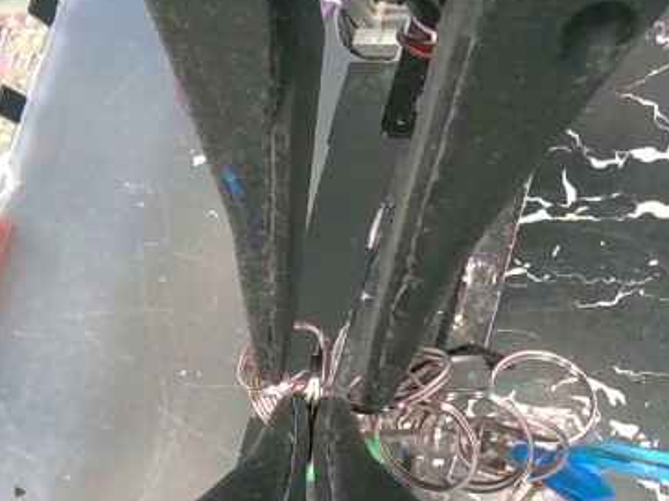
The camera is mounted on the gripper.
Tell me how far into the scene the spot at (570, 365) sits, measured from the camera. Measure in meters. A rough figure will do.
0.40

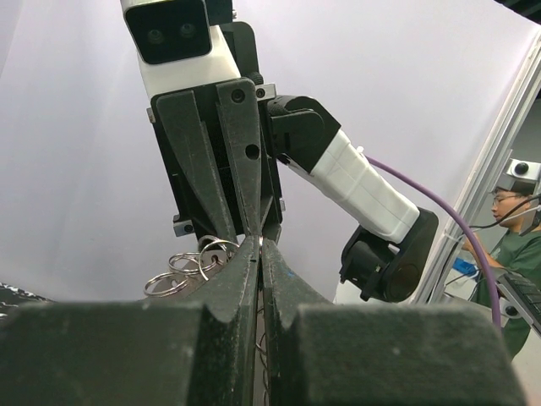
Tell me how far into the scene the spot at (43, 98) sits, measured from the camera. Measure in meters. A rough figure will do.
0.69

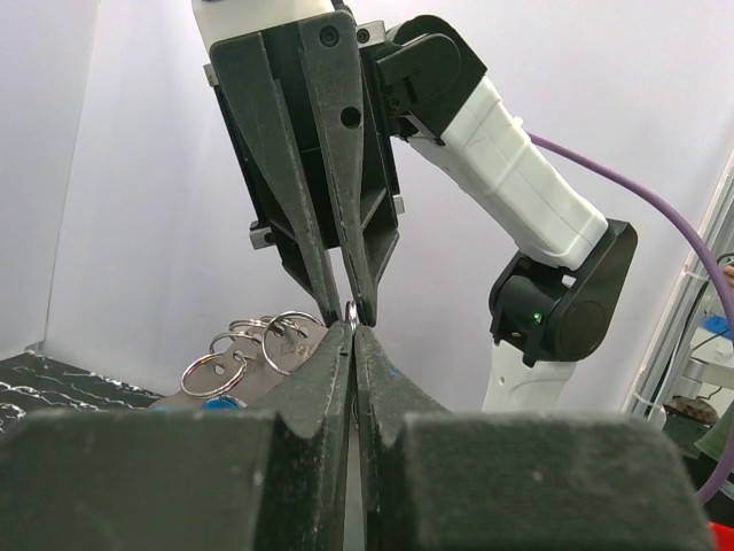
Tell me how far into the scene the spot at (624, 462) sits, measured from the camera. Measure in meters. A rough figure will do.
0.03

